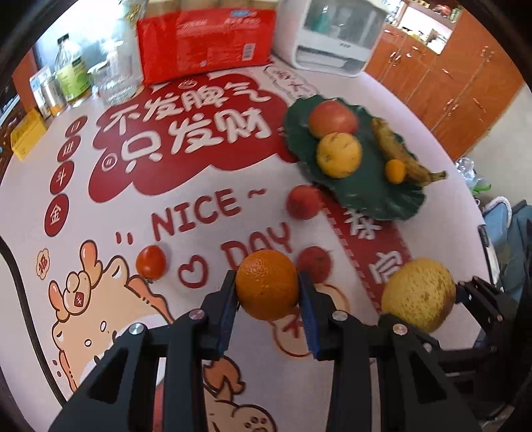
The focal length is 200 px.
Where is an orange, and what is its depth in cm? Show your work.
Pixel: (266, 276)
Edges: (235, 285), (298, 285)
Span in the image = 298 − 235 = 63 px
True span ≈ 3.5 cm
Depth = focal length × true span / span in the image = 200 × 3.5 / 63 = 11.1 cm
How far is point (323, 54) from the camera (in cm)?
35.1
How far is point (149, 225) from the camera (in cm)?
18.0
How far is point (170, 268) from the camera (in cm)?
16.8
